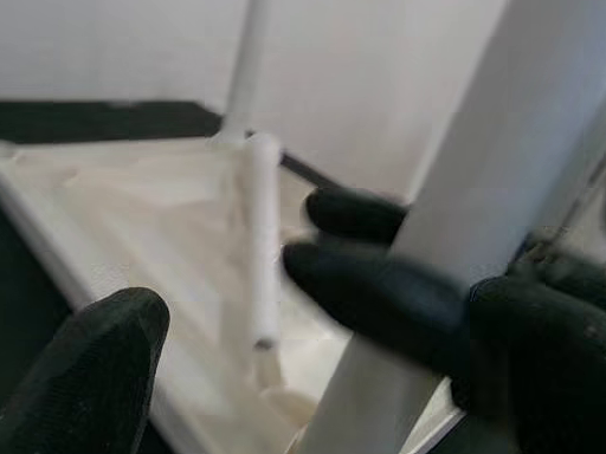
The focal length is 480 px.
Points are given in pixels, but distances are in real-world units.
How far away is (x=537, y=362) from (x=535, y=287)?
16mm

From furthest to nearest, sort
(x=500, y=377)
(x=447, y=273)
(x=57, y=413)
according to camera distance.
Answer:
(x=447, y=273) → (x=500, y=377) → (x=57, y=413)

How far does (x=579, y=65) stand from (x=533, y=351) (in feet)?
0.206

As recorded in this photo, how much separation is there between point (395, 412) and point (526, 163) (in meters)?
0.078

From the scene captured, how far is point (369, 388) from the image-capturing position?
0.458 feet

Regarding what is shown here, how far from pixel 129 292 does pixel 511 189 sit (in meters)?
0.088

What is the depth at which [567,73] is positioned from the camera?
0.342 feet

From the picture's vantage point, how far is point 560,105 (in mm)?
107

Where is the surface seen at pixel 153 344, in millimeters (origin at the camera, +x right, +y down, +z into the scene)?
(-29, 23, 90)

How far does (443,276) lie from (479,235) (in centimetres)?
1.3

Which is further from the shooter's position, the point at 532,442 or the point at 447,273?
the point at 447,273

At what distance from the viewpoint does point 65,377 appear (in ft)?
0.207

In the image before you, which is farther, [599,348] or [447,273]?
[447,273]

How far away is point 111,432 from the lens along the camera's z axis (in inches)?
2.76

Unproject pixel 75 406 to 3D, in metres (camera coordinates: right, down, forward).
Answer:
(-0.031, 0.024, 0.063)

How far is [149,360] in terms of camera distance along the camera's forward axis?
0.088 metres

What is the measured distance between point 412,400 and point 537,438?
0.213 ft

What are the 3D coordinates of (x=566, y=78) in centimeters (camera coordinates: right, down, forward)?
(5.6, -3.1, 10.5)

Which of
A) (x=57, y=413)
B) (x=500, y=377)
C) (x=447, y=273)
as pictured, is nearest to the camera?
(x=57, y=413)

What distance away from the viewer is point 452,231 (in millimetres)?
120

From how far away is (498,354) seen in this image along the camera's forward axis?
0.289 feet

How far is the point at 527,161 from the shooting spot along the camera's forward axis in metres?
0.111

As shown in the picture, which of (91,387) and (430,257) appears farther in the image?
(430,257)
